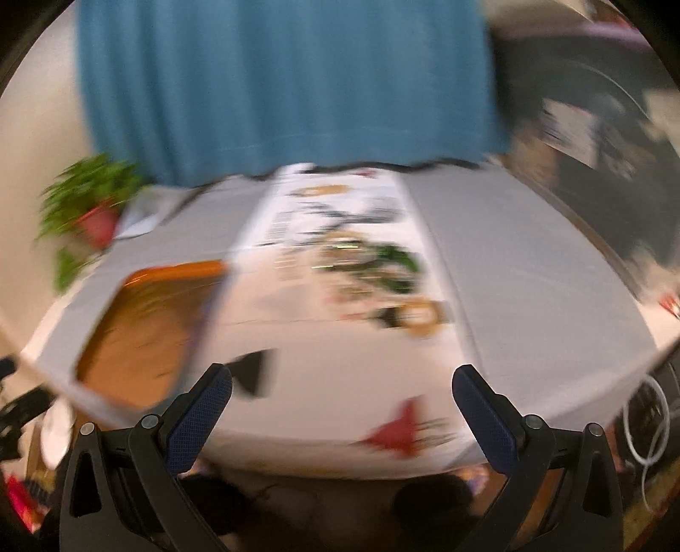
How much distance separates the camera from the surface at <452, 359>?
221 millimeters
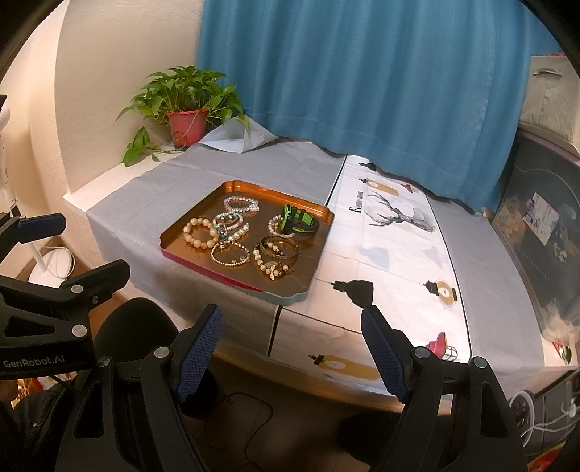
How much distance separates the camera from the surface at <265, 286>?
302 millimeters
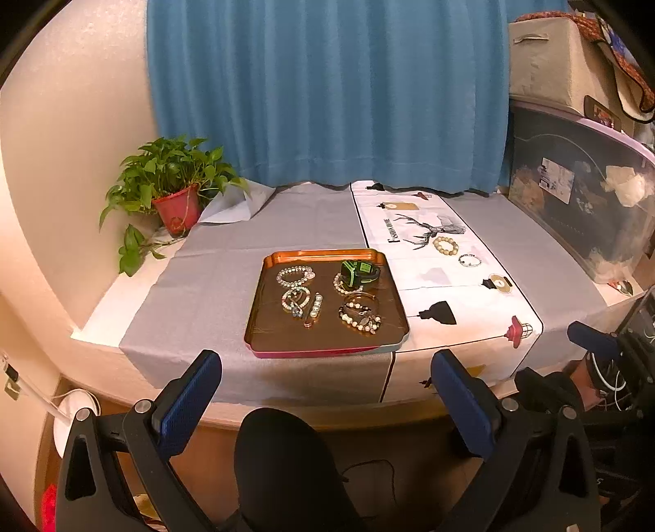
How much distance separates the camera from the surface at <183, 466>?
591 millimeters
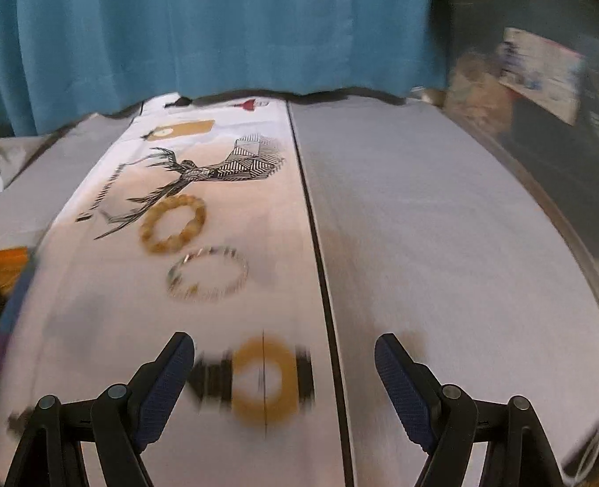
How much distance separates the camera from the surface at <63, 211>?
251 millimeters
